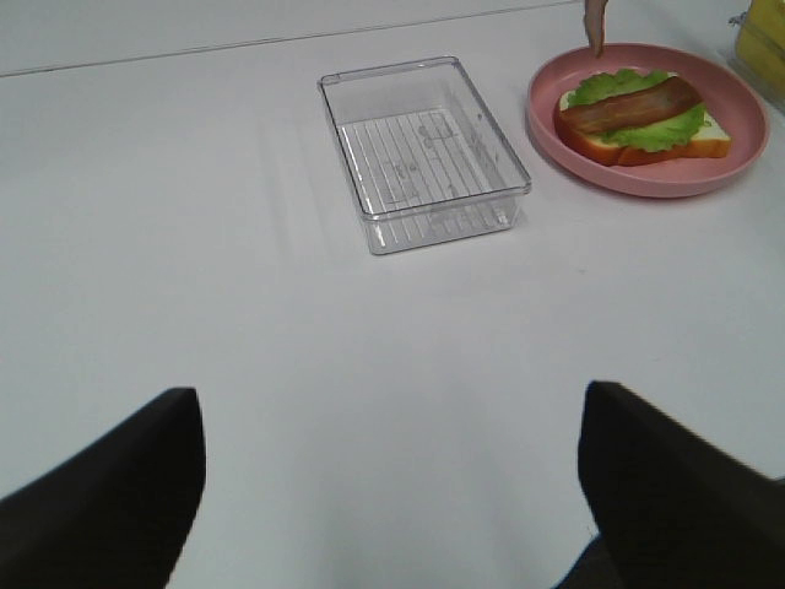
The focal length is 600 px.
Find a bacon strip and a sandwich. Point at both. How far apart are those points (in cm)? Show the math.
Bacon strip: at (664, 101), depth ≈ 54.4 cm
Sandwich: at (626, 117), depth ≈ 53.5 cm
Offset across the image ≈ 4.1 cm
Depth offset = 54.4 − 53.5 = 0.9 cm
Total distance = √(offset across the image² + depth offset²) = √(4.1² + 0.9²) = 4.2 cm
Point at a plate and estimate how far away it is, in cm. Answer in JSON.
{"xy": [734, 104], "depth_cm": 56.8}
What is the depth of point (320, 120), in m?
0.59
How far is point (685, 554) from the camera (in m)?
0.08
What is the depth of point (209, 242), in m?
0.48
